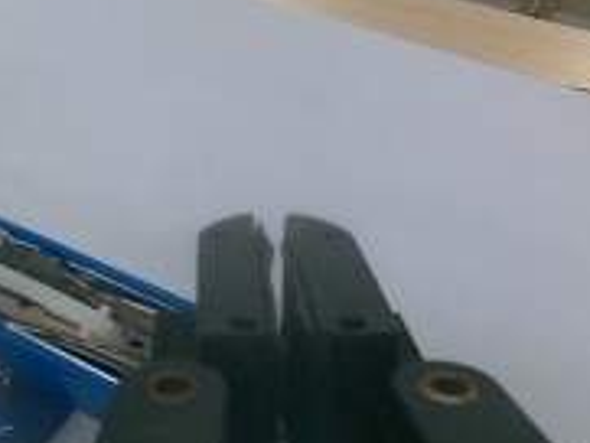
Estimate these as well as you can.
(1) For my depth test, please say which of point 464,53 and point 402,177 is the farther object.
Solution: point 464,53
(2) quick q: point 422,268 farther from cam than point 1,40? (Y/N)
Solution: N
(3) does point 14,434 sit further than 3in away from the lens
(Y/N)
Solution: Y
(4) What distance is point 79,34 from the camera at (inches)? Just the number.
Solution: 10.8
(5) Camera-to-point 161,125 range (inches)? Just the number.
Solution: 9.2
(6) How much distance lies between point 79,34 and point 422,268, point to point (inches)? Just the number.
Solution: 6.6
